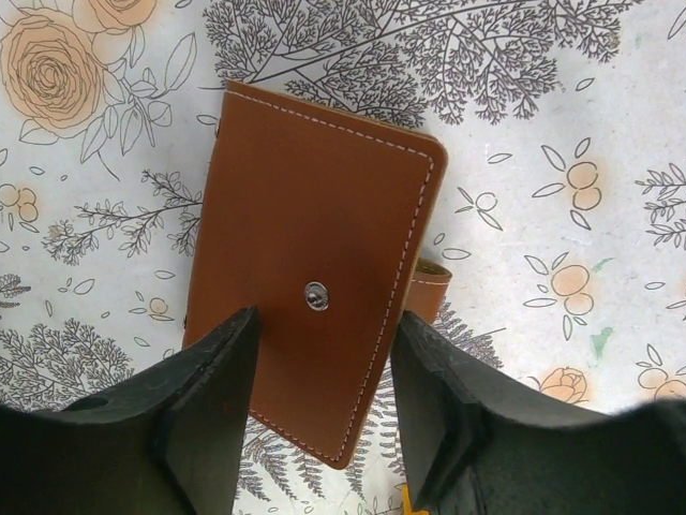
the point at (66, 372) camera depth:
0.198 m
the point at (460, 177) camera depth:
0.157 m
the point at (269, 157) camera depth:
0.134 m
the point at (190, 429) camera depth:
0.074 m
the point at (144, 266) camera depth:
0.179 m
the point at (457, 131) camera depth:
0.153 m
